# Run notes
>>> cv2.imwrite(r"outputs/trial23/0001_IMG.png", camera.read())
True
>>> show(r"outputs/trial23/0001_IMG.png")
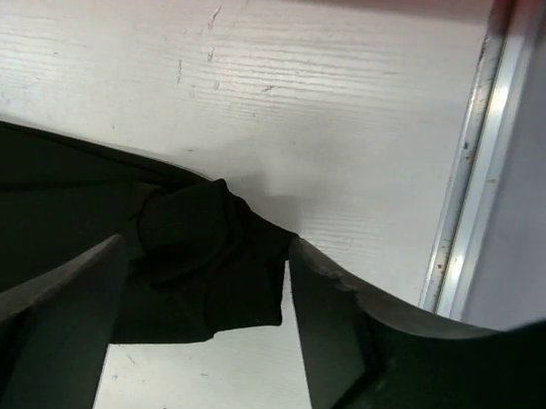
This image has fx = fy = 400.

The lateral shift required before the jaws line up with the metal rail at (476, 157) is 0.17 metres to the right.
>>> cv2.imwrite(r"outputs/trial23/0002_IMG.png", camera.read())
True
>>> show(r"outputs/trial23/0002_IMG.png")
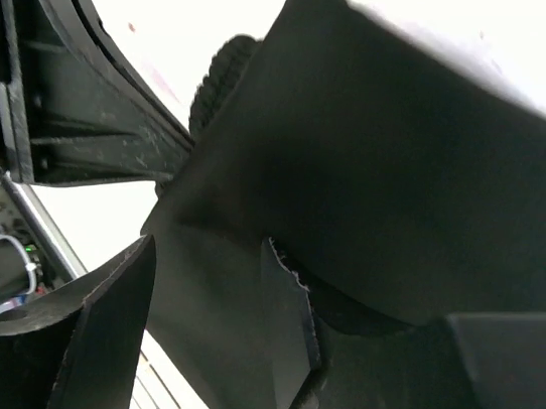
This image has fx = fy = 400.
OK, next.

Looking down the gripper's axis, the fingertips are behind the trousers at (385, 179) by 0.01 metres.
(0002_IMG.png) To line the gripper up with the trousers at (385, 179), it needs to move 0.06 metres to the right.
